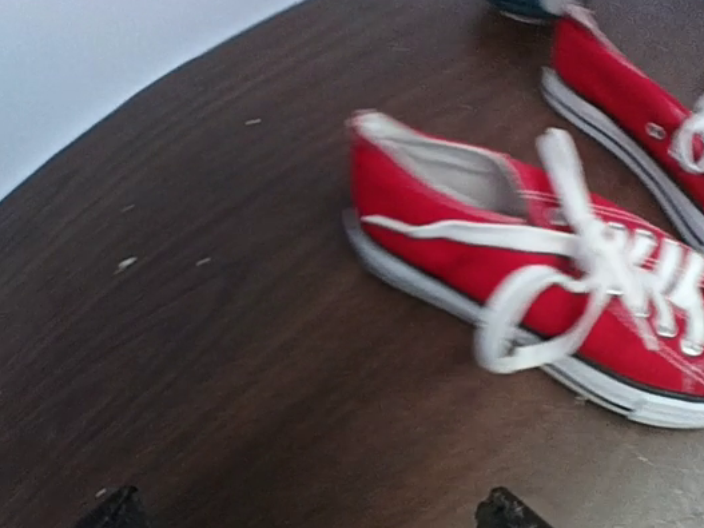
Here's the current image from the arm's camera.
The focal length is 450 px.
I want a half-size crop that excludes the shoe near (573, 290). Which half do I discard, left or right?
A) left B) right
B
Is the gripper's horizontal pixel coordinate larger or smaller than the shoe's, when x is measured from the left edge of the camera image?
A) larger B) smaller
B
